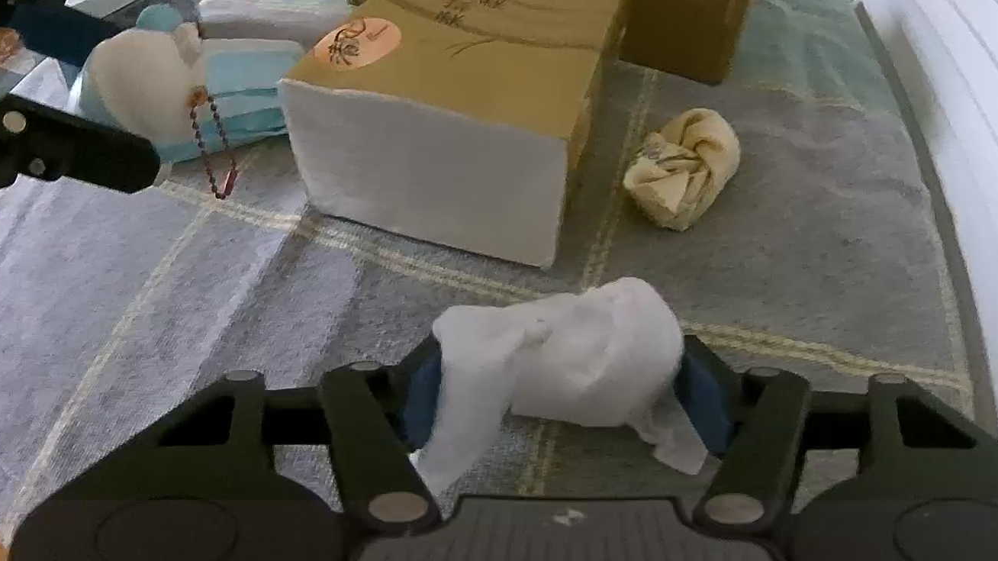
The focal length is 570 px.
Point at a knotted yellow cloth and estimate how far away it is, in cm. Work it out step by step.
Location: (684, 169)
Edge pixels: (645, 140), (720, 193)
Size in pixels = sqrt((720 - 645)^2 + (193 - 140)^2) = 92 px
True size: about 3.4 cm
Depth = focal length * true size / size in pixels = 570 * 3.4 / 92 = 21.1 cm
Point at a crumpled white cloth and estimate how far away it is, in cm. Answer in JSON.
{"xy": [573, 359], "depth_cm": 12.1}
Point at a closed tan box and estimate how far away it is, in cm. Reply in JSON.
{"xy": [466, 46], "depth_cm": 17.4}
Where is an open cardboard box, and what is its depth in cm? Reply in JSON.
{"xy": [664, 8], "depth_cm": 25.6}
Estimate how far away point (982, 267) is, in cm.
21.1
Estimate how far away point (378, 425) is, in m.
0.074
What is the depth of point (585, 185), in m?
0.220
